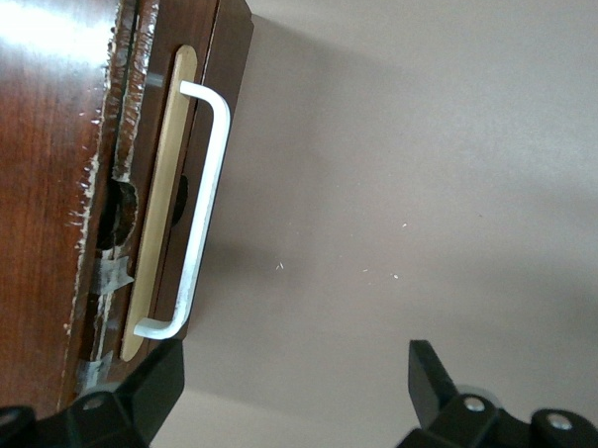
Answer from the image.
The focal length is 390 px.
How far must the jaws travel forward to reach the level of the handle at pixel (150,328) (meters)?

Roughly 0.084m.

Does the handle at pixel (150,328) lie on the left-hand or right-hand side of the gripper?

Left for the handle at pixel (150,328).

